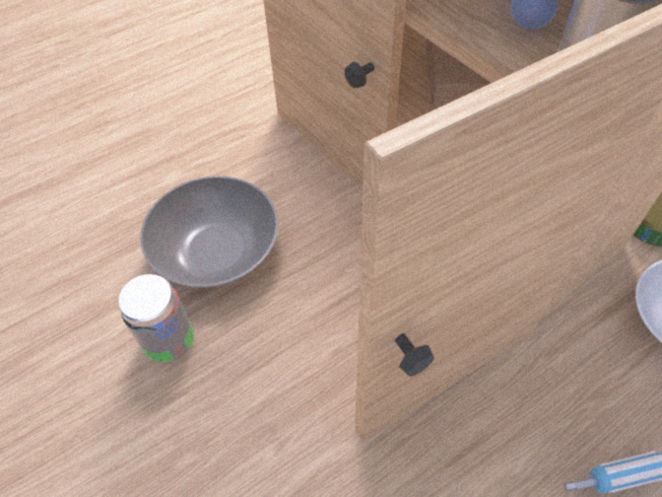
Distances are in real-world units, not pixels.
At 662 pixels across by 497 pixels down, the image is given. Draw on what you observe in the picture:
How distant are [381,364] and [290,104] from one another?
1.592 feet

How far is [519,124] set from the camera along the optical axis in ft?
1.06

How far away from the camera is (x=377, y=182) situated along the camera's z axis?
0.961ft

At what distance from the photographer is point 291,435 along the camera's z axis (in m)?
0.64

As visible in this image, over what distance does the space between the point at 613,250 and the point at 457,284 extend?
370mm

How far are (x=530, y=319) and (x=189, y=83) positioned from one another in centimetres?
63.3

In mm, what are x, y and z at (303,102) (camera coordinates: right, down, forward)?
(-37, -198, 817)

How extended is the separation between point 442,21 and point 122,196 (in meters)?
0.49

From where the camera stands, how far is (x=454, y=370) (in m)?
0.62

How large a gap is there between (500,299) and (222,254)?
370mm

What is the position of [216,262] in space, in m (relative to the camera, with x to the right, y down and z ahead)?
(-0.143, 0.018, 0.757)

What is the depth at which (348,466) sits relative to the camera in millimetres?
616

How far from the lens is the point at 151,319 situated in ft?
1.99

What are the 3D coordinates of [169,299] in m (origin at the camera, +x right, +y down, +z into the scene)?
(-0.164, 0.052, 0.618)

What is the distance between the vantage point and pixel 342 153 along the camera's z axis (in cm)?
80.8

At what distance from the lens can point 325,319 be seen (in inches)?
28.08

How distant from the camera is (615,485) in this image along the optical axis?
0.58m
